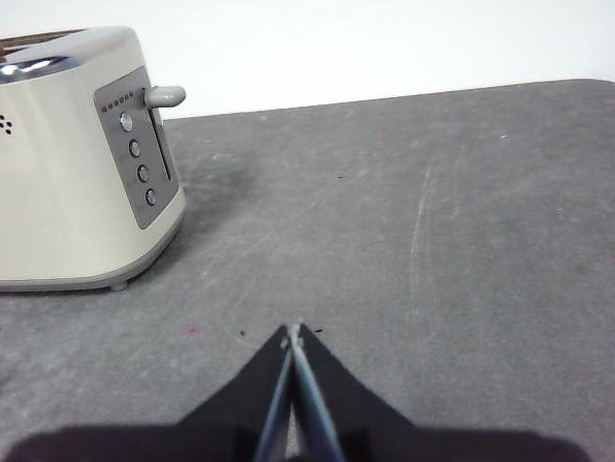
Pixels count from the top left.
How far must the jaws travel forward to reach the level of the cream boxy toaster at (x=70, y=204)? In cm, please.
Still 21.5 centimeters.
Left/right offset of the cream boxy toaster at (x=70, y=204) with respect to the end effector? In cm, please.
Approximately 15.8 centimeters to the left.
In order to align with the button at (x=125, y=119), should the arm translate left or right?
Left, no doubt.
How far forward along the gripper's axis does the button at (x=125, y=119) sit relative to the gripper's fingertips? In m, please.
Roughly 0.255 meters ahead of the tips.
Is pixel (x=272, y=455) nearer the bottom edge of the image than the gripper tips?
Yes.
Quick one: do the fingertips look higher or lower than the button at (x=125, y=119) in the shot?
In the shot, the fingertips appear lower than the button at (x=125, y=119).
